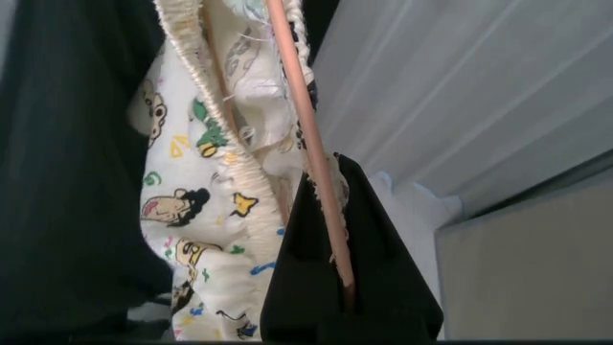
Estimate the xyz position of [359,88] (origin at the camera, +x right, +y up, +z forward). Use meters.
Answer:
(0.164, 0.252, 0.919)

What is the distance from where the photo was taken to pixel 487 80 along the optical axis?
83.4 cm

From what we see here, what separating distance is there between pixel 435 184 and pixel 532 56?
0.736 meters

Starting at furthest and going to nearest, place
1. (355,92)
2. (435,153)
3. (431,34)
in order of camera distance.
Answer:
(435,153) → (355,92) → (431,34)

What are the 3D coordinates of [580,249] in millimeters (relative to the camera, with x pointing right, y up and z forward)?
(793, -220, 869)

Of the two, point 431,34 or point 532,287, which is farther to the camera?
point 532,287

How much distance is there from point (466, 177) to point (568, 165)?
1.105 ft

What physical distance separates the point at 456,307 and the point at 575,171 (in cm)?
64.8

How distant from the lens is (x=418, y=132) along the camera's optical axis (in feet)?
3.481

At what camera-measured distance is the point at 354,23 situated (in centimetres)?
76.3

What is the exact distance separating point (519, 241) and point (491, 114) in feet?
1.517

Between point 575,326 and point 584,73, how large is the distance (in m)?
0.677

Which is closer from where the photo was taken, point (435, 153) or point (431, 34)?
point (431, 34)

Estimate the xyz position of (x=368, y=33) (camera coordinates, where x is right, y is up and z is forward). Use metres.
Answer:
(0.160, 0.353, 0.773)

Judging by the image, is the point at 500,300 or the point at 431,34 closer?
the point at 431,34

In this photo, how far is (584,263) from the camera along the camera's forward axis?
2.790 feet

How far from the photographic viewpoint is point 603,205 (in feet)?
2.789

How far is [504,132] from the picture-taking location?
3.329 feet

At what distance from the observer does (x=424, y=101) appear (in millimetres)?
916

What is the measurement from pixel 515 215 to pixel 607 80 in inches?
19.58

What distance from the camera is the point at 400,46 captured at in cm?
78.6

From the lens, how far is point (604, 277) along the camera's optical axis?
801 mm

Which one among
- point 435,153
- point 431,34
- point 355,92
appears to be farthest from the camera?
point 435,153
